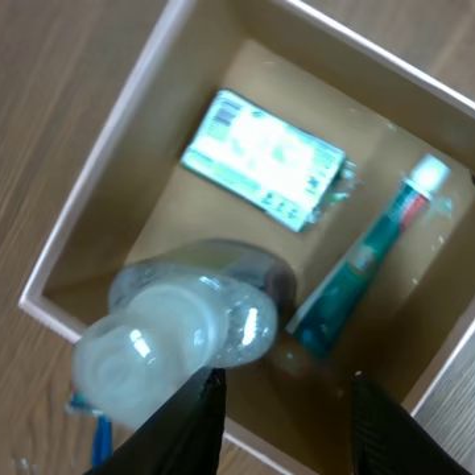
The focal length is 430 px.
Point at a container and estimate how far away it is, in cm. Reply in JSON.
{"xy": [447, 248], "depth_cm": 27.3}
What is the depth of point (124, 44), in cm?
29.0
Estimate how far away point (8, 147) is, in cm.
30.7
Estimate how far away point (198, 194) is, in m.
0.29
